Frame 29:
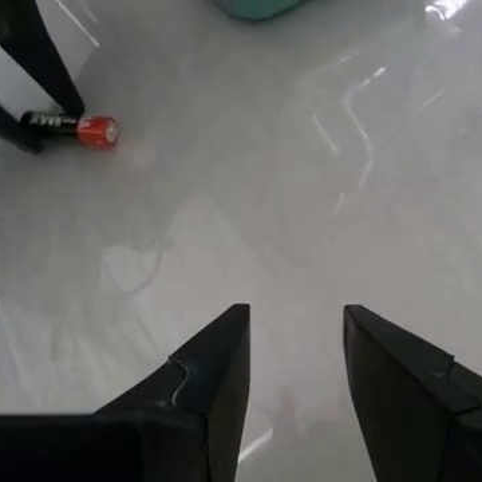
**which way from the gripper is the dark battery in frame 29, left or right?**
Left.

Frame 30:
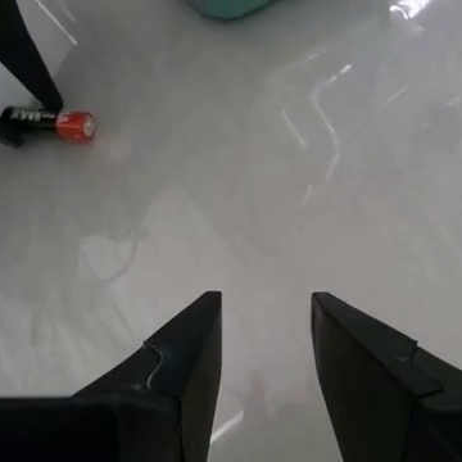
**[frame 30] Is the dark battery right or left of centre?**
Left.

